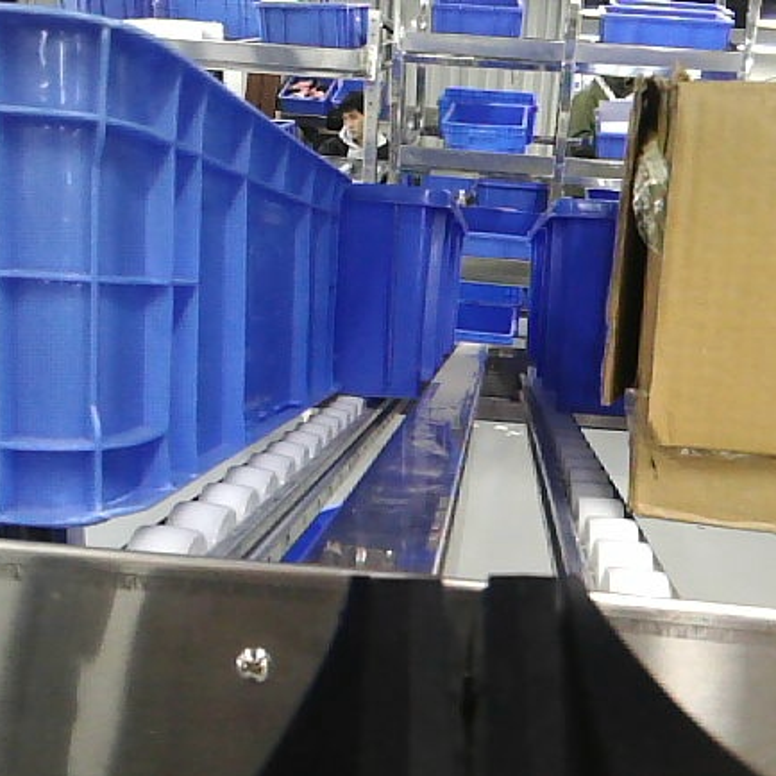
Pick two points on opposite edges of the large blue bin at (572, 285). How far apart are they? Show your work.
Physical size ≈ 17.8 cm
Opposite edges: (570, 199), (576, 411)
Size in pixels = √((576 - 570)² + (411 - 199)²) = 212 px
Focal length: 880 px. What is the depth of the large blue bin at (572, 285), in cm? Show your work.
Distance = focal length × physical size / size in pixels = 880 × 17.8 / 212 = 73.9 cm
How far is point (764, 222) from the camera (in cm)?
37.9
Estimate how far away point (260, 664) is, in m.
0.22
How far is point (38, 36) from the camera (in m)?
0.27
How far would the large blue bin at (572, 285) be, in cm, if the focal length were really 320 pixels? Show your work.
Distance = focal length × physical size / size in pixels = 320 × 17.8 / 212 = 26.9 cm
